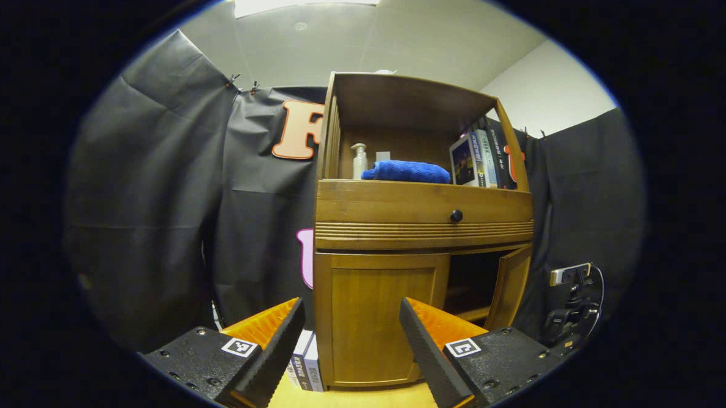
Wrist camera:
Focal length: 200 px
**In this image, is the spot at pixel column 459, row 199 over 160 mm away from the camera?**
Yes

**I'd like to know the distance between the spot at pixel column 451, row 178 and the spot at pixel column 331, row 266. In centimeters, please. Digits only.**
59.0

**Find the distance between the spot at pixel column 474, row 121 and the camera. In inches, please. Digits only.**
23.7

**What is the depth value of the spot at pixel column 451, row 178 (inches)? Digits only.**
27.6

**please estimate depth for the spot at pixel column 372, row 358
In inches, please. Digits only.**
13.0

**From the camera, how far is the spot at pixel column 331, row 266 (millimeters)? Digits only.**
349

